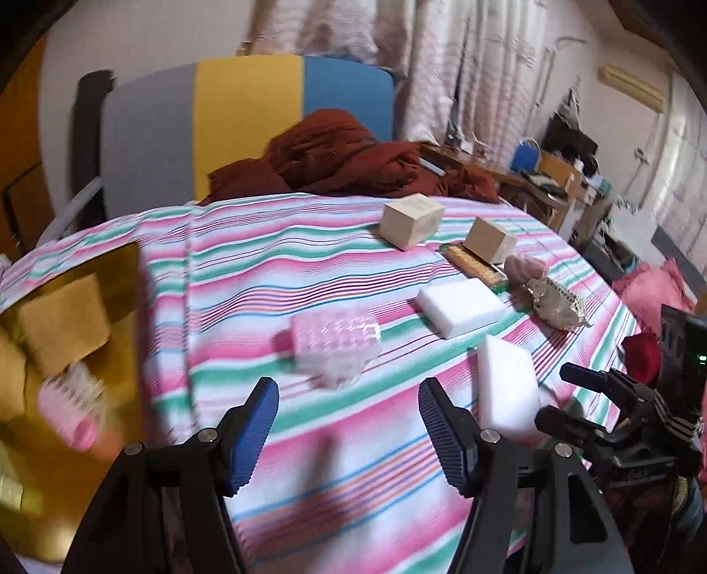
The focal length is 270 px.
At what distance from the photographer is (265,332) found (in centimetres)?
21.7

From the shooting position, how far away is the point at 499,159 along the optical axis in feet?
4.188

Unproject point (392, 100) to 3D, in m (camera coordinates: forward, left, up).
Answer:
(0.842, -0.180, 0.831)

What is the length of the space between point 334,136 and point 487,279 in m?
0.368

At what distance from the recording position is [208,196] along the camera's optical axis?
1.942 feet

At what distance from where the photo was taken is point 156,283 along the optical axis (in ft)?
0.778

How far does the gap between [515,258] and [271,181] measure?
42.7 centimetres

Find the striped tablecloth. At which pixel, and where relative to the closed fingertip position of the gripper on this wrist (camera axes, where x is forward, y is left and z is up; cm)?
[265, 274], offset (12.8, 8.0, 6.8)

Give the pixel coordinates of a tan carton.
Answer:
[66, 322]

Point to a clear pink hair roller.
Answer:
(336, 340)

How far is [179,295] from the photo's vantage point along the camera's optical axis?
0.232m

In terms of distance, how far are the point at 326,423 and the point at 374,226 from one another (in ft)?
0.973

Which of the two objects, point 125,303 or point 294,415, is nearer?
point 294,415

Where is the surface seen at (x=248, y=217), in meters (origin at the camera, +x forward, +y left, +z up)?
(0.359, 0.144, 0.132)

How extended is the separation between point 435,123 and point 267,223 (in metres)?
1.115

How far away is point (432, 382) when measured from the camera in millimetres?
105

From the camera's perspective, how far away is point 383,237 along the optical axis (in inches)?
14.67

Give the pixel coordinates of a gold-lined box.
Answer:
[115,283]

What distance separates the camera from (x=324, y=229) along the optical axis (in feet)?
1.170

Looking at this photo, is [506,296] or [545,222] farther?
[545,222]

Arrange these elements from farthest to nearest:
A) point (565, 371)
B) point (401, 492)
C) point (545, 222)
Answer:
point (545, 222), point (565, 371), point (401, 492)
